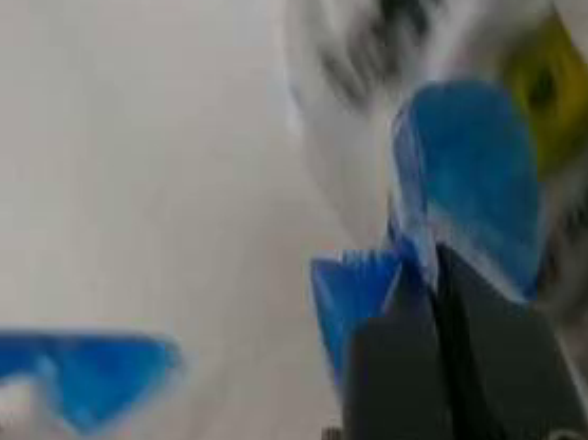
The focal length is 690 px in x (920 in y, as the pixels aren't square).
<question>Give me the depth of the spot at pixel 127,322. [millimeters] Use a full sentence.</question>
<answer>The camera sees the spot at pixel 127,322 at a depth of 686 millimetres.</answer>
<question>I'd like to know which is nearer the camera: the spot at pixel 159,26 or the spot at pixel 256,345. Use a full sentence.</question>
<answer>Of the spot at pixel 159,26 and the spot at pixel 256,345, the shallower in depth is the spot at pixel 159,26.</answer>
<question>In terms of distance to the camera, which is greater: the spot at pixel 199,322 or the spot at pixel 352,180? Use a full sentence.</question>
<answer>Looking at the spot at pixel 199,322 and the spot at pixel 352,180, the one further back is the spot at pixel 199,322.</answer>
